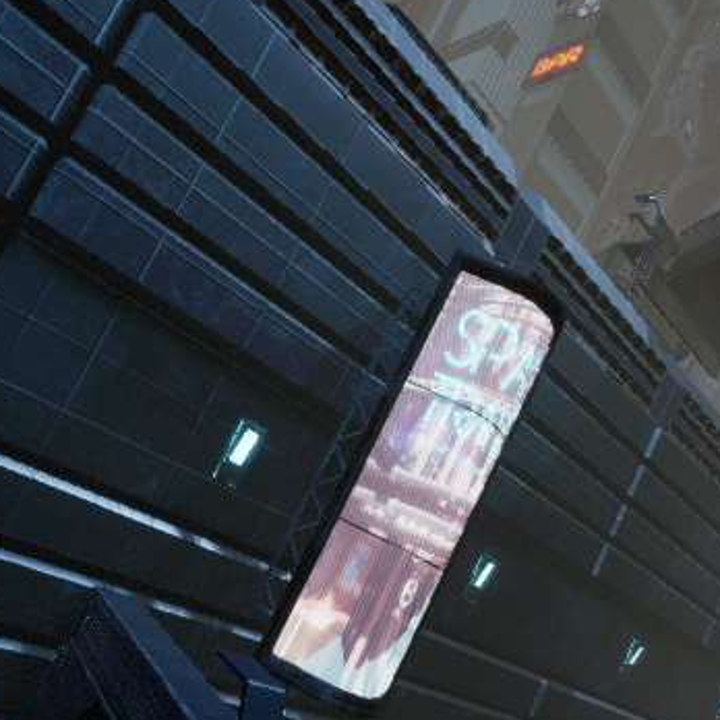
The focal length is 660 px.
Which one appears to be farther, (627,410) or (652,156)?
(652,156)

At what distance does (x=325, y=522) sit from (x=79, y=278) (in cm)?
433

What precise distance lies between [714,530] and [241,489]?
1345 cm

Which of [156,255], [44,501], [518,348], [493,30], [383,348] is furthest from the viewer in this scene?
[493,30]

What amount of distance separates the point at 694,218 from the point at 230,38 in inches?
2003

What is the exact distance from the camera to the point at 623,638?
1463 cm

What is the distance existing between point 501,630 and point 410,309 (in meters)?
6.62

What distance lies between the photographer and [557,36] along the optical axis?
38.7 meters

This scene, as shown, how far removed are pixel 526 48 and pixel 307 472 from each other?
3528 centimetres

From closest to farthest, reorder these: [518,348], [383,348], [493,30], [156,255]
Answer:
1. [156,255]
2. [383,348]
3. [518,348]
4. [493,30]

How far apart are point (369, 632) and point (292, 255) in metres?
5.88

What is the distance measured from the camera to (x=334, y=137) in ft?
30.4

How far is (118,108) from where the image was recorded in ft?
25.4

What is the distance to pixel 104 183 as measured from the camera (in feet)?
25.4

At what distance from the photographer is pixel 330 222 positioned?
9.30 metres

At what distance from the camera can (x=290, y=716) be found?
30.7 ft

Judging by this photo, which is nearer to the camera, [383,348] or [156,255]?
[156,255]

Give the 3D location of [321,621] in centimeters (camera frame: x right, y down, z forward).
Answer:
(-59, 406, 971)

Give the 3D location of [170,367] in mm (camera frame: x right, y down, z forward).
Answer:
(-2349, 147, 8350)

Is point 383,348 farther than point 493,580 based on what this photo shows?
No

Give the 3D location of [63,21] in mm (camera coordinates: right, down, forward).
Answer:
(-3012, -3341, 7432)

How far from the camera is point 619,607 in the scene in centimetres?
1440

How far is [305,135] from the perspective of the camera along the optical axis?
9.06 meters
